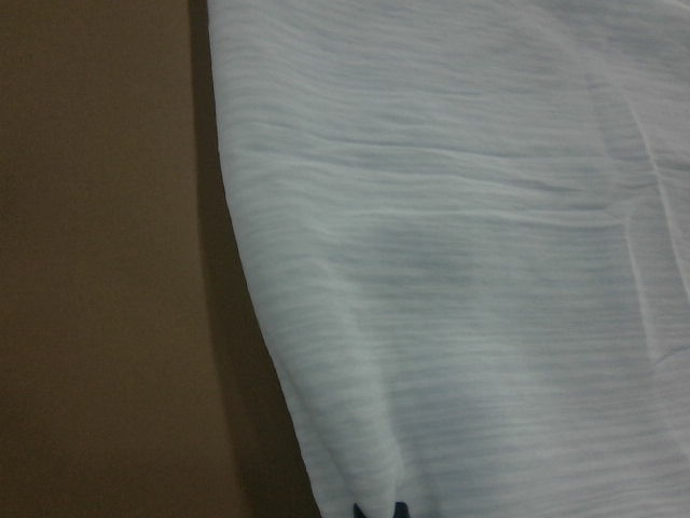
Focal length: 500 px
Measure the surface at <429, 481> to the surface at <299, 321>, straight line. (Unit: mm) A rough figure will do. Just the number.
69
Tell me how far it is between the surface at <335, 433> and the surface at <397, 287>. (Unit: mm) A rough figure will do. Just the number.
58
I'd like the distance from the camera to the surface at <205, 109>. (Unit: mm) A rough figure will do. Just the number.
186
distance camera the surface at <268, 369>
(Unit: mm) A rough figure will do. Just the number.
170
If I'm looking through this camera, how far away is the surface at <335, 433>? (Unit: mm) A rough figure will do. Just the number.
150
